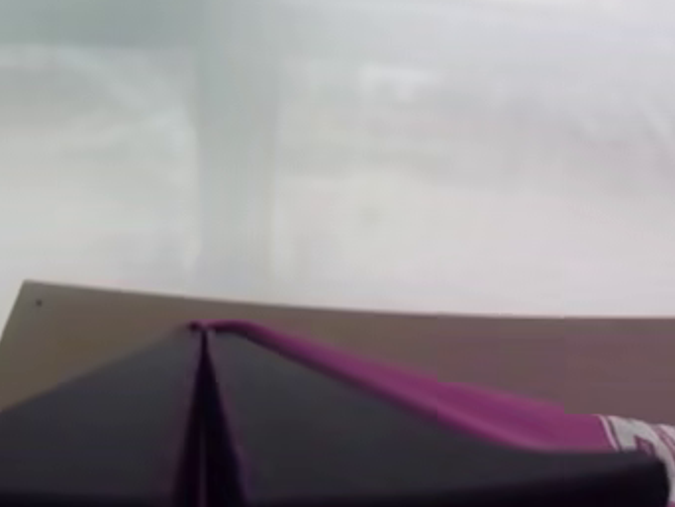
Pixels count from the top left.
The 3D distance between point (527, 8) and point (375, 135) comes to 19 centimeters.
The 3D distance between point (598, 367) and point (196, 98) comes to 45 centimeters.
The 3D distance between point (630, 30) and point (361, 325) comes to 37 centimeters.
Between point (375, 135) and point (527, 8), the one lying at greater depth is point (375, 135).
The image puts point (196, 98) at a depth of 61 centimeters.
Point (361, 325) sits 62 centimeters from the camera.
